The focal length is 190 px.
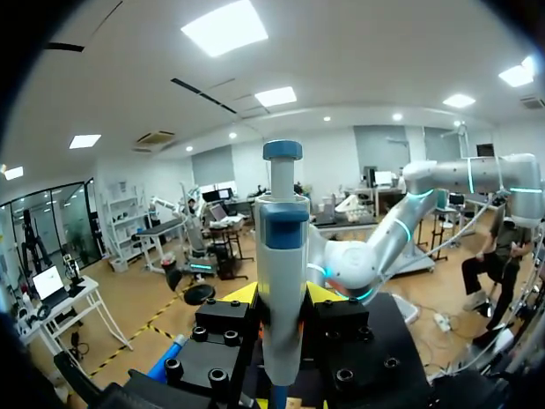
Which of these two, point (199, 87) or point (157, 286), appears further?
point (157, 286)

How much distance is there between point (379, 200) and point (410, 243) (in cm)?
309.3

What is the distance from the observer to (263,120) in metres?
3.678

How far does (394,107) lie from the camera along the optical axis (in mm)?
2948

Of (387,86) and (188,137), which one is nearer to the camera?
(387,86)

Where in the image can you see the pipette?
[282, 249]

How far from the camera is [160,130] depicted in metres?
3.025

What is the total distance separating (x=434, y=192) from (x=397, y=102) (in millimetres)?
3753

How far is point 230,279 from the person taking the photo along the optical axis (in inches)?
94.74

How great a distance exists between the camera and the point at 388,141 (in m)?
1.899

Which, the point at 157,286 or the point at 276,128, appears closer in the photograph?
the point at 157,286

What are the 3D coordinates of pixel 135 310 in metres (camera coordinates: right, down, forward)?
(-1.791, 1.321, 1.622)

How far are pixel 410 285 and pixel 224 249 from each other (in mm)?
2595

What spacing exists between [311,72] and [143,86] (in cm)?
209.9

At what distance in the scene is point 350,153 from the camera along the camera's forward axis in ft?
15.790

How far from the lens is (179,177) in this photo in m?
5.557

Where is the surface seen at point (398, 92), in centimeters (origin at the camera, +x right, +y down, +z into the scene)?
(220.0, -203.7, 232.9)

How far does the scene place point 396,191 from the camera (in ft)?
13.342
